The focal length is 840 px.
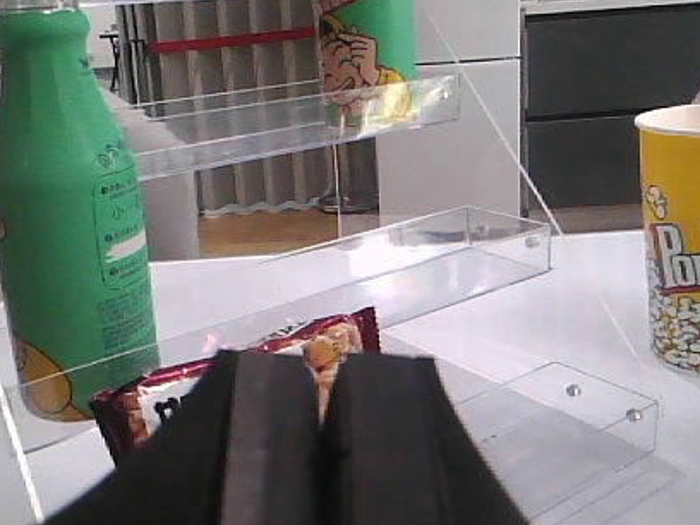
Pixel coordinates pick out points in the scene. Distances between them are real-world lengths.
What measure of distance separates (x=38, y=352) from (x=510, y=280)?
0.288m

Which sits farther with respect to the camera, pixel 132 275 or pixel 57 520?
pixel 132 275

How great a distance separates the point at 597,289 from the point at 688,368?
0.186m

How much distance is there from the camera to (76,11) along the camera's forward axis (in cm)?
35.3

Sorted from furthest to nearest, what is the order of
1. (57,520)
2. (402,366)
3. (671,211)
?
(671,211)
(402,366)
(57,520)

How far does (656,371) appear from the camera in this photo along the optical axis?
622 millimetres

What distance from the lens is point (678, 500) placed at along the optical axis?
475 mm

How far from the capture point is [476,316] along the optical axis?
2.439ft

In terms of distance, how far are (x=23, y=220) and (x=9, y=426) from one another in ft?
0.278

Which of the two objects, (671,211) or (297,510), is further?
(671,211)

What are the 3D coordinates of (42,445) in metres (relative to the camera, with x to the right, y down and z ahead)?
(-0.134, 0.080, 0.370)

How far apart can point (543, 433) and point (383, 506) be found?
1.610 ft

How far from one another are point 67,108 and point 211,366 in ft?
0.897

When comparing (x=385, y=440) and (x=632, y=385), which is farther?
(x=632, y=385)

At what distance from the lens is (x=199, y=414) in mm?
99

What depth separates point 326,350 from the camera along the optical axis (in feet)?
1.303

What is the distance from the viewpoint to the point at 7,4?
1.109 ft

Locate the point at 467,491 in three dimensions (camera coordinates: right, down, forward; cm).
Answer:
(1.2, 2.3, 8.7)

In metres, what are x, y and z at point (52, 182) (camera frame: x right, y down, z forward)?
(-0.125, -0.033, 0.349)

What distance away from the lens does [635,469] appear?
506 millimetres

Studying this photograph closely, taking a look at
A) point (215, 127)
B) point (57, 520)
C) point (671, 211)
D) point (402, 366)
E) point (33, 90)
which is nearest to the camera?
point (57, 520)

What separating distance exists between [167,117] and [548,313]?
42.2 cm

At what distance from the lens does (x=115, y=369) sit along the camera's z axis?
37.5cm
